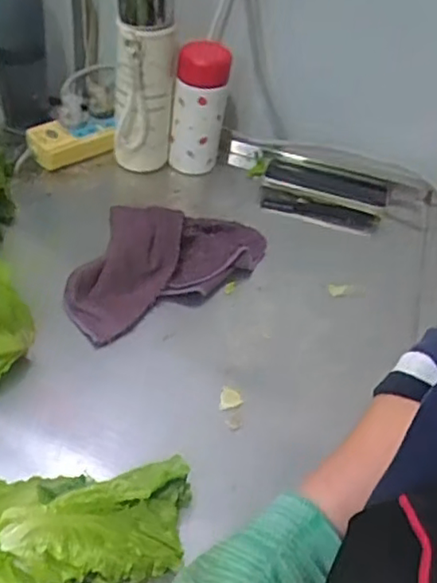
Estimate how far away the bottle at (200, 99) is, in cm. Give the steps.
Edge pixels: (207, 40), (190, 175)
Real span ≈ 17.8 cm
Span in the image = √((207 - 190)² + (175 - 40)²) = 136 px
Focal length ≈ 620 px
Distance from the camera = focal length × real span / span in the image = 620 × 17.8 / 136 = 81.1 cm
